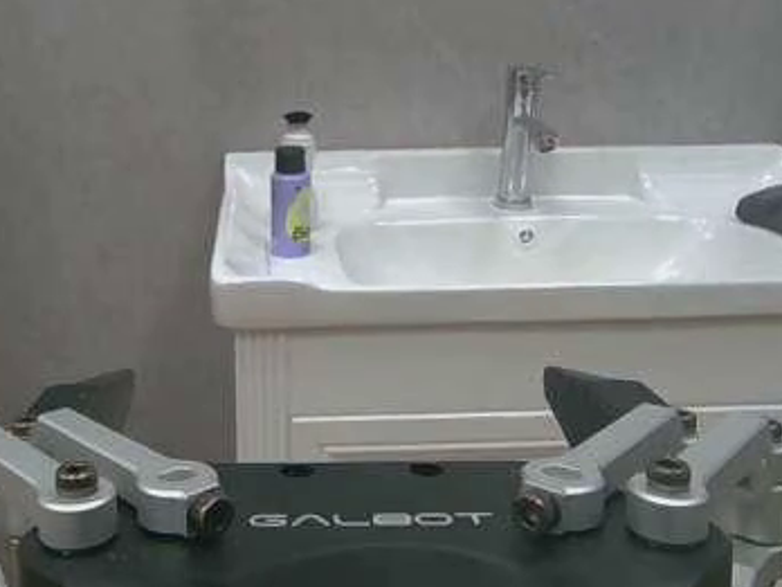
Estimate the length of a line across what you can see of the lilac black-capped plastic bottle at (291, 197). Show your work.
Real span ≈ 11.3 cm
Opposite edges: (291, 147), (291, 257)
Span in pixels = 257 − 147 = 110 px
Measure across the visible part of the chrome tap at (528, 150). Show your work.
Real span ≈ 17.6 cm
Opposite edges: (523, 208), (537, 67)
Span in pixels = √((537 − 523)² + (208 − 67)²) = 142 px
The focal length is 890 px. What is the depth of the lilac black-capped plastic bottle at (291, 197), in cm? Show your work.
Distance from the camera = focal length × real span ÷ span in pixels = 890 × 11.3 ÷ 110 = 91.4 cm
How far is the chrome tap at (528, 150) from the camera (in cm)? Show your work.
Distance from the camera = focal length × real span ÷ span in pixels = 890 × 17.6 ÷ 142 = 110.3 cm
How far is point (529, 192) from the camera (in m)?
1.103
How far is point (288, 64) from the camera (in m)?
1.101
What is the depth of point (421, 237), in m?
1.027
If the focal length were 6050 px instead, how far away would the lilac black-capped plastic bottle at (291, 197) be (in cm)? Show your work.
Distance from the camera = focal length × real span ÷ span in pixels = 6050 × 11.3 ÷ 110 = 621.5 cm
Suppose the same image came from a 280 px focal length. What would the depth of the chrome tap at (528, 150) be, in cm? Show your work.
Distance from the camera = focal length × real span ÷ span in pixels = 280 × 17.6 ÷ 142 = 34.7 cm
